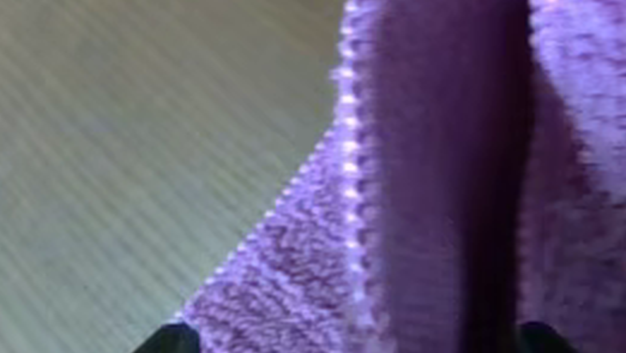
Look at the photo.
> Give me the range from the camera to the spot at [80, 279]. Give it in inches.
8.1 in
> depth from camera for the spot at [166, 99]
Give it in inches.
7.8 in
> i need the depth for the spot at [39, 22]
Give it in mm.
221 mm
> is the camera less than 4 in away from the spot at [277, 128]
nope
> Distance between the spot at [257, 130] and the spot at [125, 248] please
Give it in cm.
4.7 cm
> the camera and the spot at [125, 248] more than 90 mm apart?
yep
